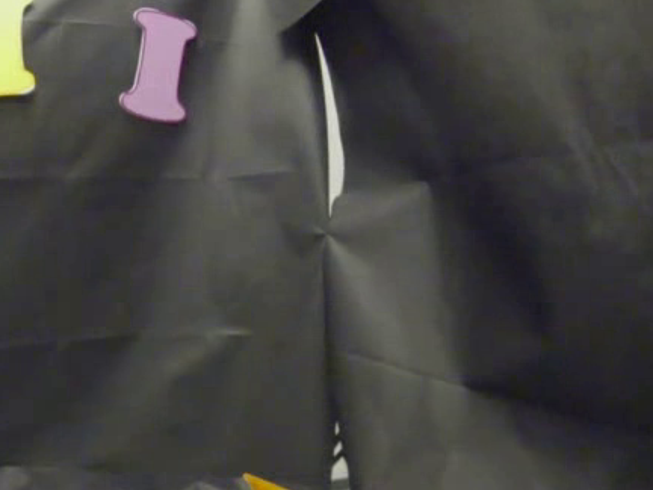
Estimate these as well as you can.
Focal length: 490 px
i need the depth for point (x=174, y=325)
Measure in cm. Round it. 104 centimetres
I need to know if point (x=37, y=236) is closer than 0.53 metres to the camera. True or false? false
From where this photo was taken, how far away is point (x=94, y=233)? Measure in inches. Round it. 37 inches
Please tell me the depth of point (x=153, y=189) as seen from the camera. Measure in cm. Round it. 100 centimetres
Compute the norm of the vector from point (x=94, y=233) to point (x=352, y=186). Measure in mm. 550 millimetres
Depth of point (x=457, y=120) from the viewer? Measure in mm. 703 millimetres
